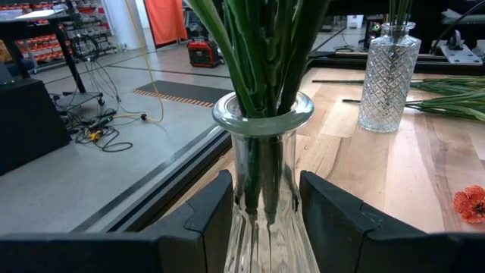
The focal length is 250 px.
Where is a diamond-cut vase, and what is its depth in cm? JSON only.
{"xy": [395, 48], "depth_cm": 28.5}
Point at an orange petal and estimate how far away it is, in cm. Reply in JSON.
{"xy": [462, 204], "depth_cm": 21.0}
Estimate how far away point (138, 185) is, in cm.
161.8
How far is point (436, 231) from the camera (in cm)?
19.8
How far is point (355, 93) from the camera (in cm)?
45.2
